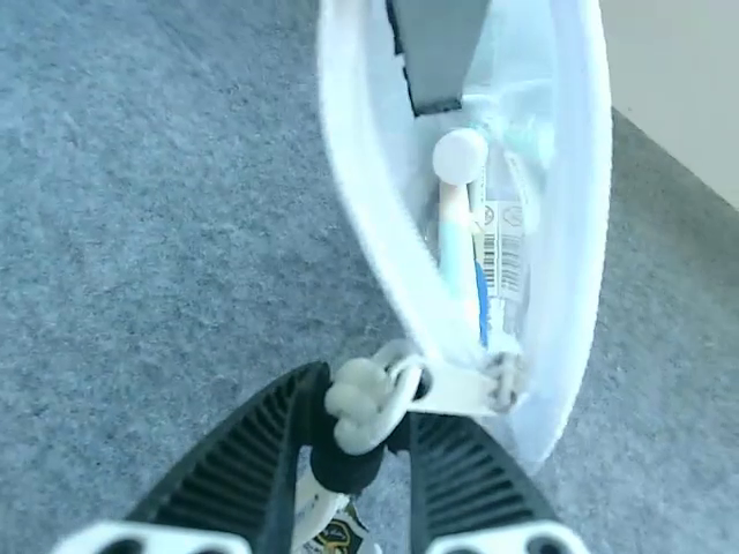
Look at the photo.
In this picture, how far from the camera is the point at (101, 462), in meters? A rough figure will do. 0.20 meters
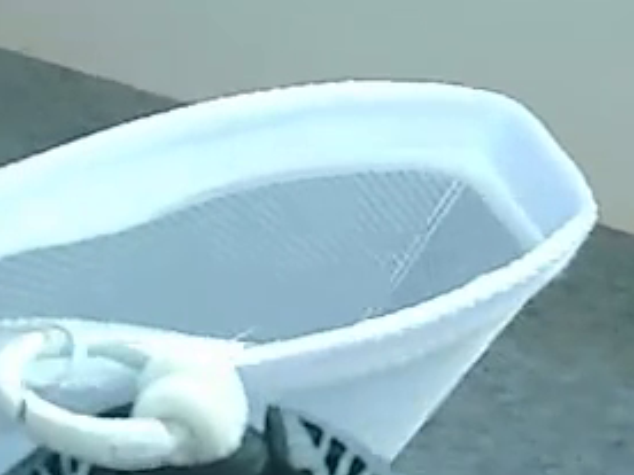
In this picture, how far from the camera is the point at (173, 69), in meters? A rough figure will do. 0.57 meters
